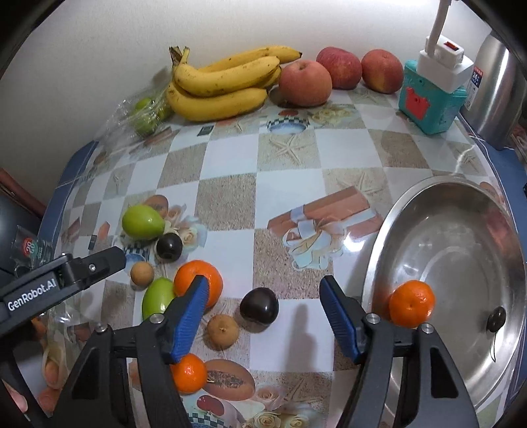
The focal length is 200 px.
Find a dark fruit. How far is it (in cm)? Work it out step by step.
Pixel: (259, 307)
Edge pixels: (242, 299), (278, 310)
Span in pixels = sqrt((278 - 242)^2 + (310 - 299)^2) = 38 px
Real span: about 2.7 cm
Depth = focal length * real span / span in pixels = 200 * 2.7 / 38 = 14.2 cm
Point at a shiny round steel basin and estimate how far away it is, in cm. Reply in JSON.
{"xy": [434, 226], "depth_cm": 14.0}
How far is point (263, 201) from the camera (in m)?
0.188
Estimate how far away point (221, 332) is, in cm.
13.1
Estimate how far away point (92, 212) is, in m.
0.254
